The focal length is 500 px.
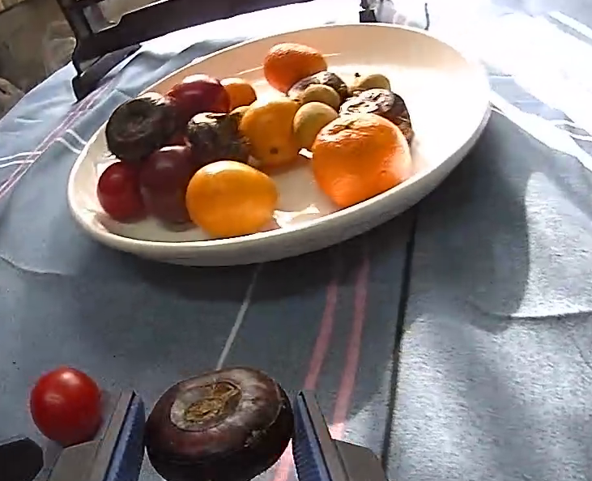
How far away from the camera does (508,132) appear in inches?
9.97

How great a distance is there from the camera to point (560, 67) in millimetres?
320

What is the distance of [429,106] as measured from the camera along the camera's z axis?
0.283m

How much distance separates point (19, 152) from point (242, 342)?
379 millimetres

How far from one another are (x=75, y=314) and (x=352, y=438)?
0.160m

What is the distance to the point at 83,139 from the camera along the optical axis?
1.322ft

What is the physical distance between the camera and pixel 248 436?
0.109 m

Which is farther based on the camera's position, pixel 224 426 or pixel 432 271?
pixel 432 271

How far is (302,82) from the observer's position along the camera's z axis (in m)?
0.314

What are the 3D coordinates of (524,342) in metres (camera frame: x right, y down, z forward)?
(0.084, 0.035, 0.165)

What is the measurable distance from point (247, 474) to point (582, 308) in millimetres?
131

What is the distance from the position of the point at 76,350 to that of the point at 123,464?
0.149 metres

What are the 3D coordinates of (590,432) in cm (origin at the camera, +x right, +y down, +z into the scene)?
(9.6, 5.7, 13.0)

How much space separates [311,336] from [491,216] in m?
0.095

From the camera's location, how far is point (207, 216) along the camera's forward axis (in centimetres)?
22.7

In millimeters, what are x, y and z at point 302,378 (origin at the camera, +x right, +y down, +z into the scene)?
(3, 51, 182)

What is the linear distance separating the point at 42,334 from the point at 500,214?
231 millimetres

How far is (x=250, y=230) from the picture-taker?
0.230 m

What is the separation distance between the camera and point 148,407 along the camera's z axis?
0.186 metres

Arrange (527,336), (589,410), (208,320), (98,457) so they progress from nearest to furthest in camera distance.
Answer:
1. (98,457)
2. (589,410)
3. (527,336)
4. (208,320)

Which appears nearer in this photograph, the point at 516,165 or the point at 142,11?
the point at 516,165

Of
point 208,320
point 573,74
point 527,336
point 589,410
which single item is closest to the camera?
point 589,410

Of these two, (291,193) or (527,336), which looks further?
(291,193)
